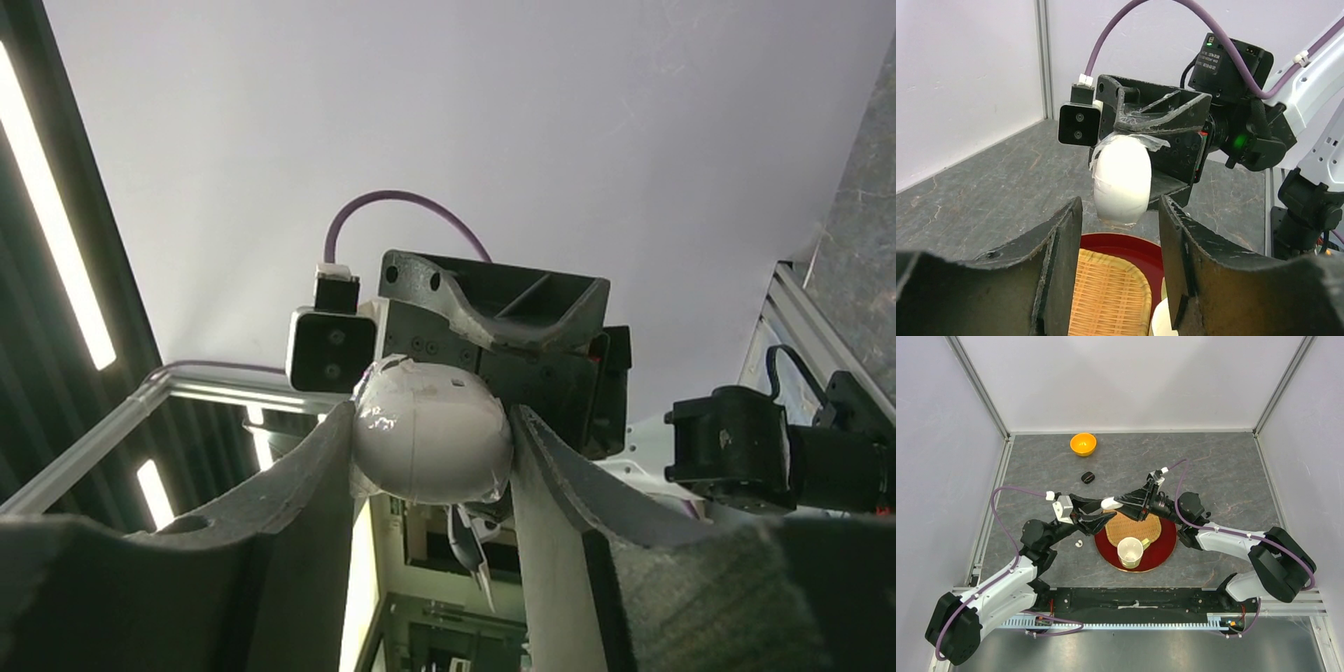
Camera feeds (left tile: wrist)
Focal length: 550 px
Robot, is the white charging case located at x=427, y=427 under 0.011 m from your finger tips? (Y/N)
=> N
